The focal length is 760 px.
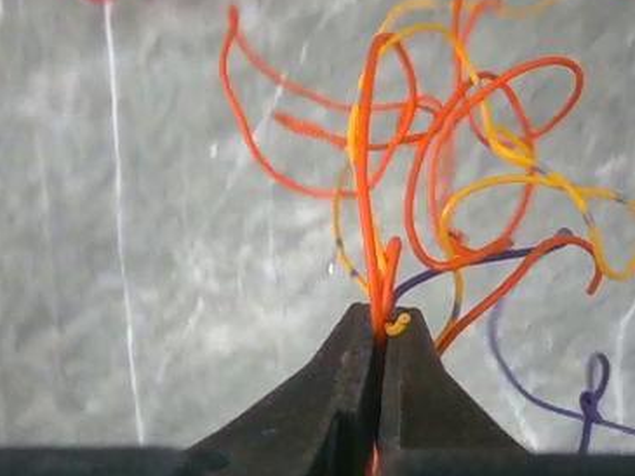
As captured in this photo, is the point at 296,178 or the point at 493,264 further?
the point at 296,178

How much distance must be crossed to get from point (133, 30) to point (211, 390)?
6.48 inches

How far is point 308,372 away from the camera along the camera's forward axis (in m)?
0.11

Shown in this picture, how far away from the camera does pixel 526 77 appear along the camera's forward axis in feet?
0.94

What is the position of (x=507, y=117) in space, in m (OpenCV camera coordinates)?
(0.075, -0.048, 0.290)

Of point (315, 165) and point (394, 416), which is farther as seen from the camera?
point (315, 165)

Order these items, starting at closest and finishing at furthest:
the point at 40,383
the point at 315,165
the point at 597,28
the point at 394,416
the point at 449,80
the point at 394,416
the point at 597,28
the point at 449,80
the point at 315,165
the point at 40,383

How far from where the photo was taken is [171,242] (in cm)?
35.0

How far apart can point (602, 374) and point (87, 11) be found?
0.27 meters

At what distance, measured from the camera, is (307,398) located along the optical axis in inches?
3.74

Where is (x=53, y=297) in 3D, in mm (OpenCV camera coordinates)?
(-124, 28, 376)

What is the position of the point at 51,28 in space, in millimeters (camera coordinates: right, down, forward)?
(-121, -96, 361)

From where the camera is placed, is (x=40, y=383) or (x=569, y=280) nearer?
(x=569, y=280)

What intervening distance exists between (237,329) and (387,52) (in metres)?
0.14

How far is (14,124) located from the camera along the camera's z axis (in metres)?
0.37

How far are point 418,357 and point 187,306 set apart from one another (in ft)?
0.83

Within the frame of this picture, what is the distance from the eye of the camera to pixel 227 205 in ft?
1.11

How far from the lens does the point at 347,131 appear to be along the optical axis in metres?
0.31

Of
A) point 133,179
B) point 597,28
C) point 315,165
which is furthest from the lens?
point 133,179

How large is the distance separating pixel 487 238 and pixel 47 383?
0.739ft

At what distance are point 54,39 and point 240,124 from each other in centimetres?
10.1

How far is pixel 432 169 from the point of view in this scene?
303mm

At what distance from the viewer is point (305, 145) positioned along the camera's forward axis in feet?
1.06
